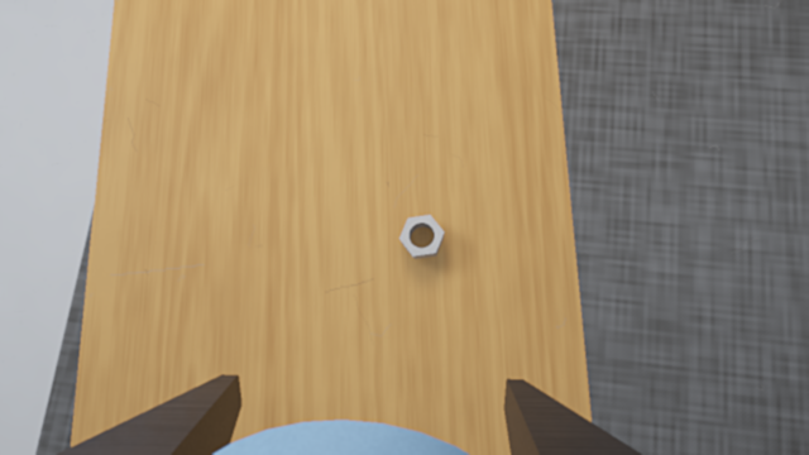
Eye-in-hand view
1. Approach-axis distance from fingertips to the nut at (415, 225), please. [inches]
5.2
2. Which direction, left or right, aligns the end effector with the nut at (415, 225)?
right
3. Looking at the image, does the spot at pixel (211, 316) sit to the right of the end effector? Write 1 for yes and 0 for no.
0
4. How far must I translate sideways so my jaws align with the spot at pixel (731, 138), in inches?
right: 6.7
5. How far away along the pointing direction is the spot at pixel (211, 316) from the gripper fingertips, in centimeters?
12.1
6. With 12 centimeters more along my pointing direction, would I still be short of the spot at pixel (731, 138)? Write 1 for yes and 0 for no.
1
